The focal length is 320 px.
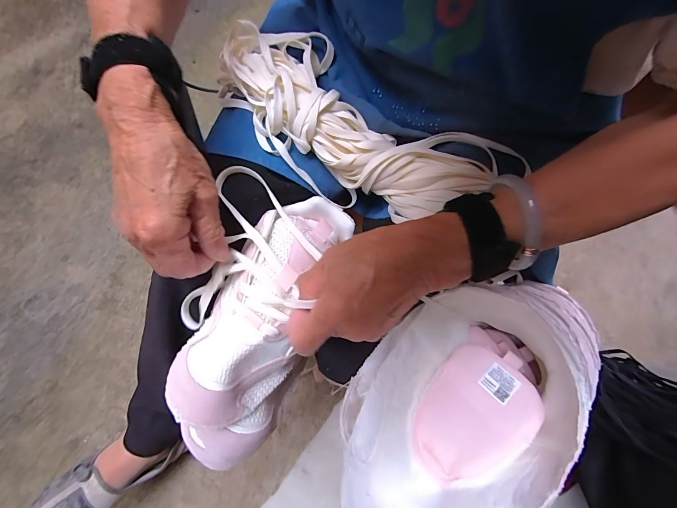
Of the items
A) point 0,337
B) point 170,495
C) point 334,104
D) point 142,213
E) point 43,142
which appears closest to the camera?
point 142,213

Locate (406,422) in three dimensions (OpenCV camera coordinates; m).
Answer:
(0.057, 0.140, 0.264)

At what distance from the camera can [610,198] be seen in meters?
0.19

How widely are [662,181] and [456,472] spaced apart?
237mm

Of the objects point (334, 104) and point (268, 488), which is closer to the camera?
point (334, 104)

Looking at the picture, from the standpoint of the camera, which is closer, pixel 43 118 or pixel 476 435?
pixel 476 435

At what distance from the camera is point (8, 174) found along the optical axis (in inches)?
26.98

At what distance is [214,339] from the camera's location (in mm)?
257

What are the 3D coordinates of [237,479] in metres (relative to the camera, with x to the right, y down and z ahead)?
(-0.178, 0.396, 0.557)

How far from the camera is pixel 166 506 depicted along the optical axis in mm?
541

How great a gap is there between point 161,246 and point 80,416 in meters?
0.59

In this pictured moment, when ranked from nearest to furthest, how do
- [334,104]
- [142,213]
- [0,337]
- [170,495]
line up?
[142,213] → [334,104] → [170,495] → [0,337]

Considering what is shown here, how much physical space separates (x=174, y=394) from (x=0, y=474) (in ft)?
2.01

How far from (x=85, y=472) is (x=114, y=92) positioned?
0.51 meters

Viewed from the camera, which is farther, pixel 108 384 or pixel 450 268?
pixel 108 384

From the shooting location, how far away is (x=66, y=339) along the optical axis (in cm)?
60.5

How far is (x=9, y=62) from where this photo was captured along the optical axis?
787 millimetres

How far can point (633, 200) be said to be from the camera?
7.31 inches

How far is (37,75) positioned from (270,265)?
94.0 cm

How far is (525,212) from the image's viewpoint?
0.20 meters

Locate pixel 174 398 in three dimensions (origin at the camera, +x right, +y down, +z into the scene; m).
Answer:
(-0.126, 0.111, 0.244)

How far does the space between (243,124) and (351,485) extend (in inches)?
12.98

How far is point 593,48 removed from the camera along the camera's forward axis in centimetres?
22.8
